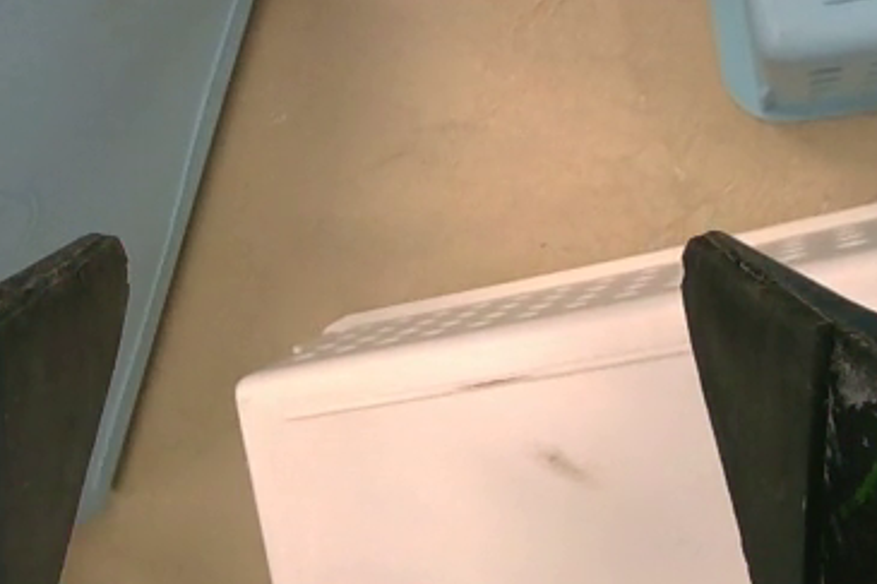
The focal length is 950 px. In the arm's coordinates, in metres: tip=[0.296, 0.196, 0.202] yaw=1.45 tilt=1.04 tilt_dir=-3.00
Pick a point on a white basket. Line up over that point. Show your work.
White basket: at (498, 522)
Spot straight below the gripper: (627, 242)
Error right in the image ≈ -0.020 m
Error up in the image ≈ -0.073 m
Image right, in the arm's axes = (cos(yaw), sin(yaw)) = (cos(1.45), sin(1.45)) = (0.121, 0.993)
Image up, in the arm's axes = (-sin(yaw), cos(yaw)) = (-0.993, 0.121)
Move = error right × image right + error up × image up = -0.020 × (0.121, 0.993) + (-0.073) × (-0.993, 0.121) = (0.070, -0.029) m
Goal = tip + move = (0.296, 0.196) + (0.070, -0.029) = (0.366, 0.167) m
Distance to move = √(0.070² + (-0.029)²) = 0.076 m
Already lined up (within 0.02 m)? 0.076 ≥ 0.02, so no
